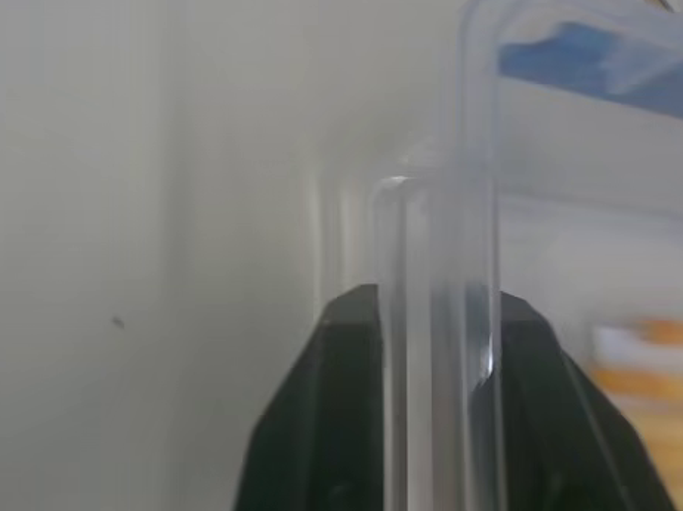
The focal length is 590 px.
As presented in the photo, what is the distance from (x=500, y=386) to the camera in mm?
71

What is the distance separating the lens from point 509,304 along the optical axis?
82mm

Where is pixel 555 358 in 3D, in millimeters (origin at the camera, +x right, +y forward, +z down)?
(27, 72, 13)

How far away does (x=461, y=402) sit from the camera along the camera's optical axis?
7.4 cm

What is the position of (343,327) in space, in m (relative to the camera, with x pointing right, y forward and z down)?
(0.000, 0.075, 0.009)

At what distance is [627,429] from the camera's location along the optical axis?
0.211ft

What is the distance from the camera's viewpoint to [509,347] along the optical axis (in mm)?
73

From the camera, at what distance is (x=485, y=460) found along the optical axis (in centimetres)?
7.0

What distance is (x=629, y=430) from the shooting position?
0.064 meters

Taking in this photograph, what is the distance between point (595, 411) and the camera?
65 mm

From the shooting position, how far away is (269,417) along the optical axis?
0.221 feet
